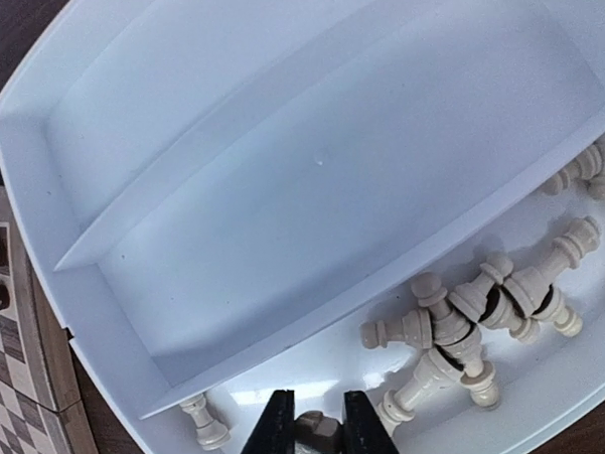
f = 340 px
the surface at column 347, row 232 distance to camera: 133 millimetres.
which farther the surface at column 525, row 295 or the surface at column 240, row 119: The surface at column 240, row 119.
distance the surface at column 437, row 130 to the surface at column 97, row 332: 173 millimetres.
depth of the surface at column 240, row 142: 140 millimetres.
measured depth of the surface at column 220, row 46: 139 millimetres.
